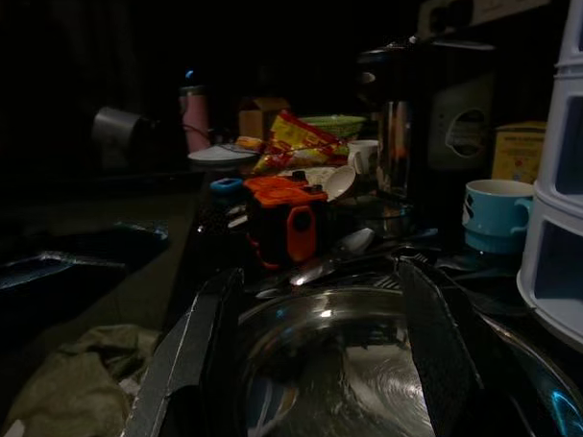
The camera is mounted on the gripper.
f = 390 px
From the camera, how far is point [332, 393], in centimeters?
23.0
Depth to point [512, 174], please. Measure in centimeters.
50.9
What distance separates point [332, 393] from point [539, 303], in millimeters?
222
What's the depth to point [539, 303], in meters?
0.339
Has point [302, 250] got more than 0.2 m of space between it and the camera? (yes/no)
yes
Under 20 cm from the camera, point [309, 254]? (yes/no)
no
